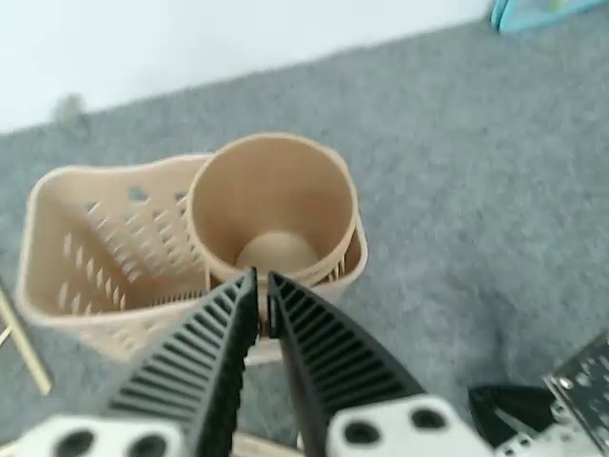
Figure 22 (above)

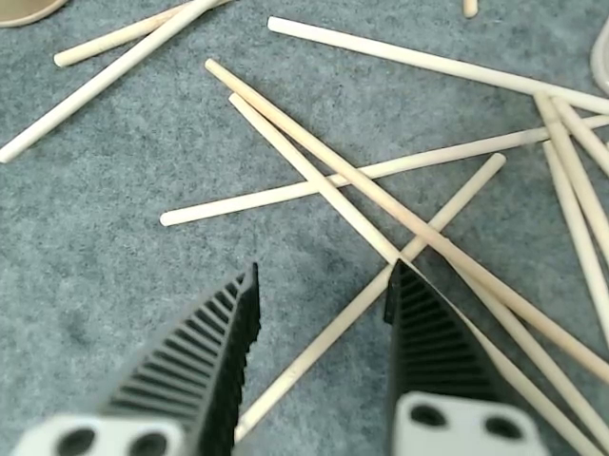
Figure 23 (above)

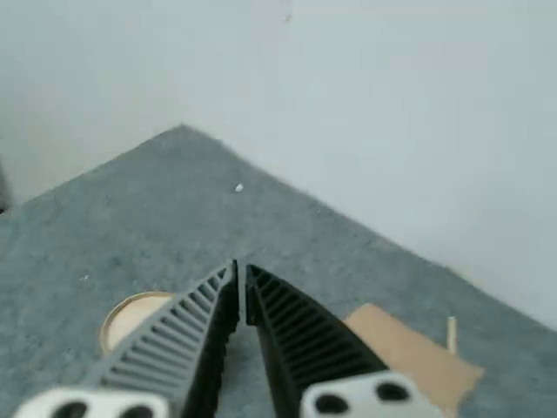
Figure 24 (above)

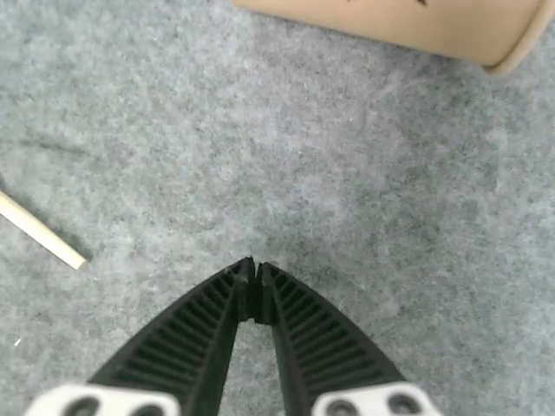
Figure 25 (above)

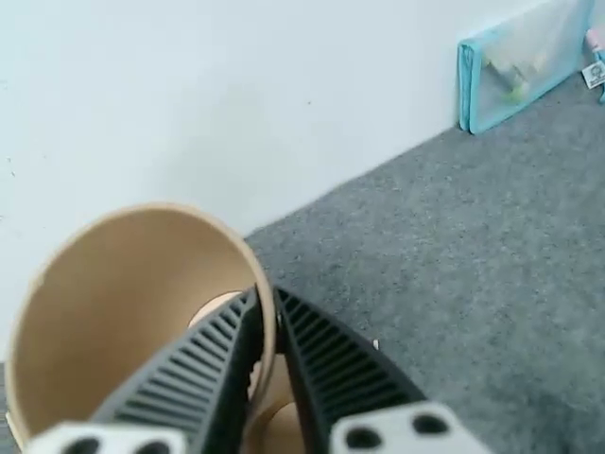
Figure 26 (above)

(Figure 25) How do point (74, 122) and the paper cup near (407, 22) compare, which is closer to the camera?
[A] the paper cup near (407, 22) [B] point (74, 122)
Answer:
A
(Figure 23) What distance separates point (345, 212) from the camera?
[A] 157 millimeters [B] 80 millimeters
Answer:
A
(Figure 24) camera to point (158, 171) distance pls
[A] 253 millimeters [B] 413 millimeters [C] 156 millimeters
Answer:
B
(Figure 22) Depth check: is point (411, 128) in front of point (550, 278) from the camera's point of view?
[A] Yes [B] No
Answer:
B
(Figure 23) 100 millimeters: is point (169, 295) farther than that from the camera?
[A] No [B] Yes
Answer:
B
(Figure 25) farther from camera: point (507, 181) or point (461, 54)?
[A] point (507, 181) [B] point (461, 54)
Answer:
A
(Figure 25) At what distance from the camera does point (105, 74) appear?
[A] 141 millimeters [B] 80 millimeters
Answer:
A
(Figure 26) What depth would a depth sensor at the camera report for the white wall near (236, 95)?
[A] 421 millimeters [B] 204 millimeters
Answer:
A
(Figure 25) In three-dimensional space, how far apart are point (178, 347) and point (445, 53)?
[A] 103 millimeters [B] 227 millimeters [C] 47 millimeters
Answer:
A
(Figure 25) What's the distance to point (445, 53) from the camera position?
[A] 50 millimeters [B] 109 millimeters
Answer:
B
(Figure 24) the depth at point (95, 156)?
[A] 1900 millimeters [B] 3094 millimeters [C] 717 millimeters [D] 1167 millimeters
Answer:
C
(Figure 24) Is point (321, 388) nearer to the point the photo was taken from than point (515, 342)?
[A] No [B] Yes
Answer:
B
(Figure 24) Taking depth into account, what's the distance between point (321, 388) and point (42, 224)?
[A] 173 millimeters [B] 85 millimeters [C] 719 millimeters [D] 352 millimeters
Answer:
D
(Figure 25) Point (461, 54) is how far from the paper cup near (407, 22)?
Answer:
18 millimeters.
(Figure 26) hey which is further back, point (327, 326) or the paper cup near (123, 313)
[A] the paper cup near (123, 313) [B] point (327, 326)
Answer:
A
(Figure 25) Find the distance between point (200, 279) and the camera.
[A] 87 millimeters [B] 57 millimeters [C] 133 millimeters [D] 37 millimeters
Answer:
C
